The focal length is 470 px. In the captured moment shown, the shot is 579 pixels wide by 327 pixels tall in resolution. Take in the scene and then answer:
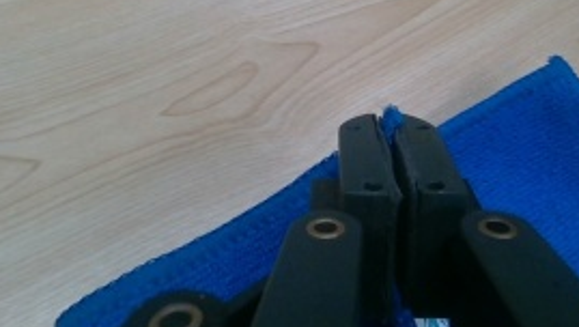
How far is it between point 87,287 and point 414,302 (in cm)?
9.1

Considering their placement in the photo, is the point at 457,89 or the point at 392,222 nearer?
the point at 392,222

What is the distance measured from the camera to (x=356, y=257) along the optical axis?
6.6 cm

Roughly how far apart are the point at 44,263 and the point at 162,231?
3.1 cm

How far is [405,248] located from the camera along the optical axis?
8.2cm

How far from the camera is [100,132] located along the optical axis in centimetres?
15.1

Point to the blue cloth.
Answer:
[547,149]

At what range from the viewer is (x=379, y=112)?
165mm

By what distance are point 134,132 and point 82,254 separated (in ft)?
0.13

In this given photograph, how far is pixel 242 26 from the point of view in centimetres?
17.4

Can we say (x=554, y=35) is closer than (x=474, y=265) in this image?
No

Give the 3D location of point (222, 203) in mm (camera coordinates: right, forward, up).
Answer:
(-20, 146, -12)

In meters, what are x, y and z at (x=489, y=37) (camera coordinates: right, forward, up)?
(0.084, 0.186, 0.053)

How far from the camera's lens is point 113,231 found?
0.14 m

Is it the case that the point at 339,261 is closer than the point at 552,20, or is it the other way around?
the point at 339,261

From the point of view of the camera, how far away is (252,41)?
0.17 meters

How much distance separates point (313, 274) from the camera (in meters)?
0.06

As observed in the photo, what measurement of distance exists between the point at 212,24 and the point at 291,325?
14.0 cm
